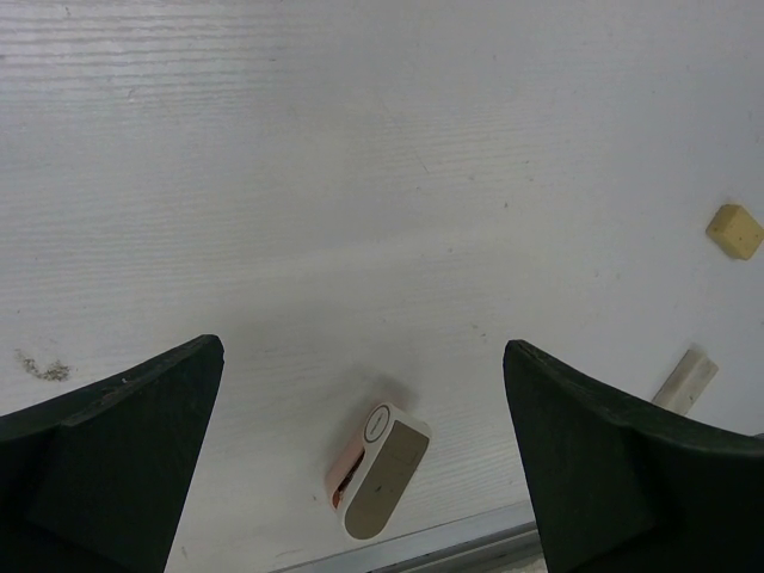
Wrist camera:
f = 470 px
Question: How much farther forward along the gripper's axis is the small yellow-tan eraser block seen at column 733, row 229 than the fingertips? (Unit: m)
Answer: 0.133 metres.

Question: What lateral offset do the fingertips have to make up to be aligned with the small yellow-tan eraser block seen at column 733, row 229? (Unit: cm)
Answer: Right: 22.7 centimetres.

